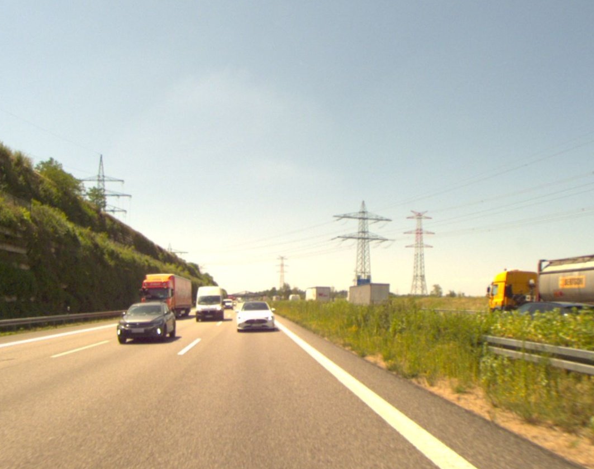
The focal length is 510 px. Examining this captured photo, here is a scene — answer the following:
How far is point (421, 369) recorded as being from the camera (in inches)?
403

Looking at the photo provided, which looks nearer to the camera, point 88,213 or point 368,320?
point 368,320

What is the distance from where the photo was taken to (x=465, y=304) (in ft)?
213

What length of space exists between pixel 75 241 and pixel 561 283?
41.1m

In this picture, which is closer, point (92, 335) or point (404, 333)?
point (404, 333)

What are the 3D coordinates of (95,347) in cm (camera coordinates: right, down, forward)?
(-761, 418, 1791)

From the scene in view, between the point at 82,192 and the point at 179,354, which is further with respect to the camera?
the point at 82,192

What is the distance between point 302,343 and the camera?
18.1m

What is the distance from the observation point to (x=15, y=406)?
7.67 metres

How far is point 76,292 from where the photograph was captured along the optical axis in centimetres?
4549

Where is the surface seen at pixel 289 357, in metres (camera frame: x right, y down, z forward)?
(-0.30, 3.47, 14.01)

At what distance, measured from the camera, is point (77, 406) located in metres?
7.59

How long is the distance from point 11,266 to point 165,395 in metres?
31.0

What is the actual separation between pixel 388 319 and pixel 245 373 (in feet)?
19.8

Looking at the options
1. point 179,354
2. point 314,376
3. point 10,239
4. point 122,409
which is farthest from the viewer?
point 10,239

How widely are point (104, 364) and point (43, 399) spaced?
4925 millimetres

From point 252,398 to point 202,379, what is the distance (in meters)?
2.37

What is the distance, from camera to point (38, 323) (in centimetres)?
3394

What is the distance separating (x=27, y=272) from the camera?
116 ft

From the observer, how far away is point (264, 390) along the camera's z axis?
890 centimetres

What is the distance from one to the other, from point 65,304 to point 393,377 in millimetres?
39784

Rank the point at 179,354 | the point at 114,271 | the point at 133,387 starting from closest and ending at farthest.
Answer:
the point at 133,387 < the point at 179,354 < the point at 114,271

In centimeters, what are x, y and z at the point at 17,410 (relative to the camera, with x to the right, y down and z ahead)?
(-442, 275, 730)
